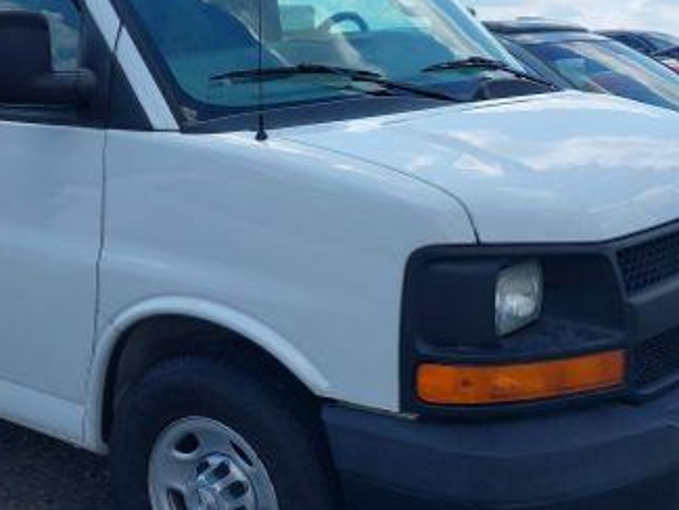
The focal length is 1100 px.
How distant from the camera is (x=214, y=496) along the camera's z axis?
9.99ft

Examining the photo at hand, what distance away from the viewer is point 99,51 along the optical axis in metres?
3.11

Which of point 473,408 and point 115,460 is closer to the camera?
point 473,408

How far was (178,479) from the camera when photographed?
316 centimetres

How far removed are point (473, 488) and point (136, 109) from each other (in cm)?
136

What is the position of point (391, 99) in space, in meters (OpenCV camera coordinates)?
(0.15, -0.46, 3.32)

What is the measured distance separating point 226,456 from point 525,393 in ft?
2.83

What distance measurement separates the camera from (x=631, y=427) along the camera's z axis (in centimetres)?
273

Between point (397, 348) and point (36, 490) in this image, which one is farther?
point (36, 490)

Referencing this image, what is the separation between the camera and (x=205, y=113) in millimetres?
3030

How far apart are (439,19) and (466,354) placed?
172cm

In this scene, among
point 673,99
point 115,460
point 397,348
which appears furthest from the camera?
point 673,99

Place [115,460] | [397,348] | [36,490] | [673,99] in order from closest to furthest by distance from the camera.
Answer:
[397,348]
[115,460]
[36,490]
[673,99]

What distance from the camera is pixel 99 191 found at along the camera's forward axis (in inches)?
123

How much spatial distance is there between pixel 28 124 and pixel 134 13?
50cm

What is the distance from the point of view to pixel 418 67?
361cm

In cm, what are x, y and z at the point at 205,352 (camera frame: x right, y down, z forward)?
(-37, 27, 303)

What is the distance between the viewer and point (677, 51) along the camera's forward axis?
19399 mm

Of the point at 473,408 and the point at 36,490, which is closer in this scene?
the point at 473,408

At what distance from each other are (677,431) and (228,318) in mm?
1133

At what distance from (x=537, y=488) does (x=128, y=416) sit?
1.20 meters

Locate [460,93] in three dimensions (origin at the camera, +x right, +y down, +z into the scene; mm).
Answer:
(375, -507, 3514)

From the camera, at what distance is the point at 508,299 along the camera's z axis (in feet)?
8.74
